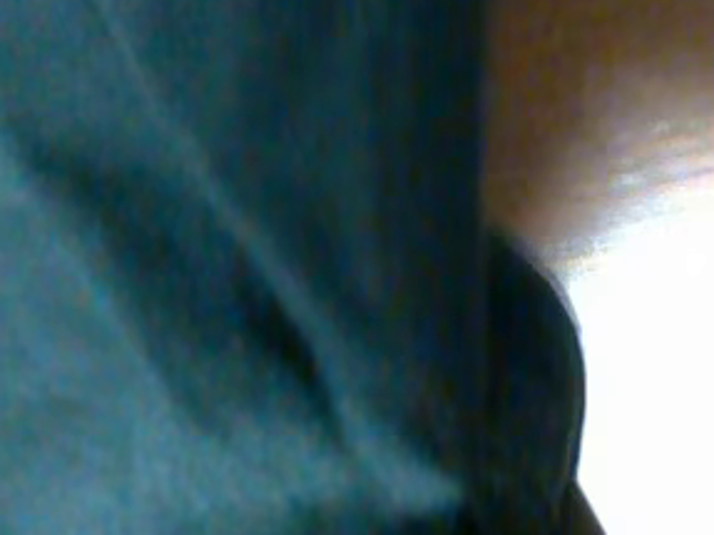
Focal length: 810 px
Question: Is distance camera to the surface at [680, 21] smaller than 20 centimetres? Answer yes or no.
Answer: yes

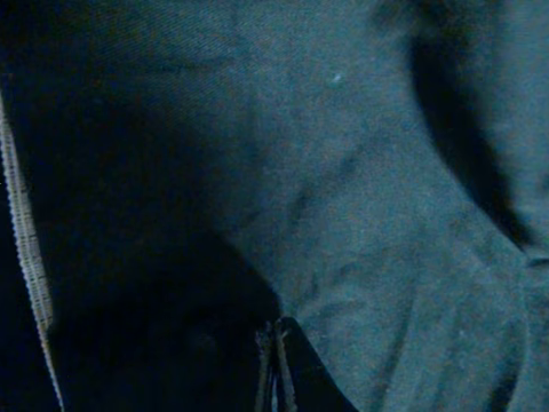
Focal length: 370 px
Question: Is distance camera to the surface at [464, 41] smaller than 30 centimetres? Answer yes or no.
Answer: yes

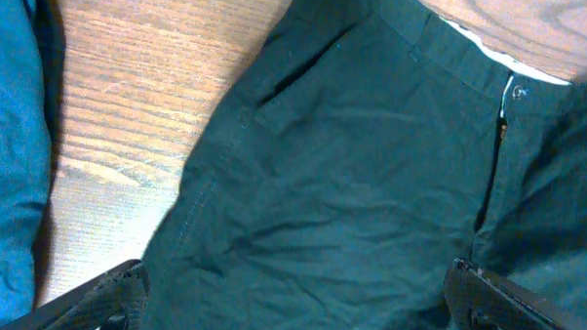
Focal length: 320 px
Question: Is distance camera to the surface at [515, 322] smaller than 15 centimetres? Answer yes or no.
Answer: yes

